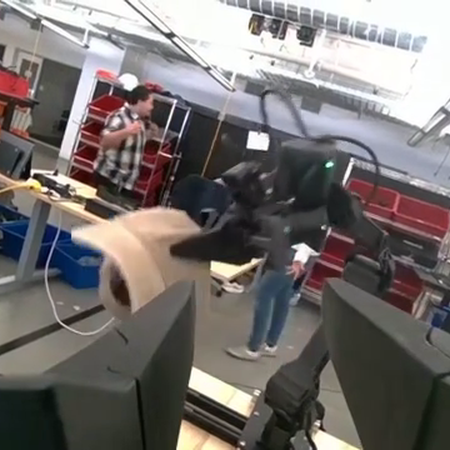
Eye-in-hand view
Tell me the distance from the viewpoint to the beige hat @ 150,260. Answer: 44.0 cm
Should the end effector go left or right so it's aligned with the beige hat @ 150,260? Answer: Left
